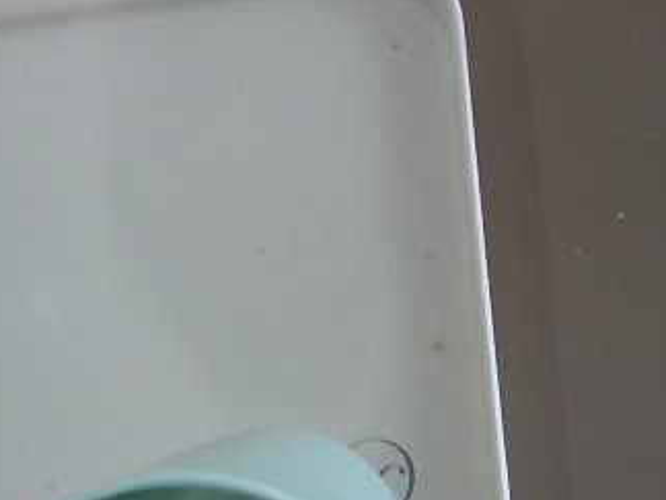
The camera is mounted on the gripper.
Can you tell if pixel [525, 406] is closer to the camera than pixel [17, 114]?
Yes
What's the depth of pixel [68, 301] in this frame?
About 32.9 cm from the camera.
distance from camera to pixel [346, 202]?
Pixel [346, 202] sits about 30.2 cm away.
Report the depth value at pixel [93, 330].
Its depth is about 32.7 cm.
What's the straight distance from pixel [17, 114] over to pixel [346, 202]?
Around 12.4 cm, point to point.
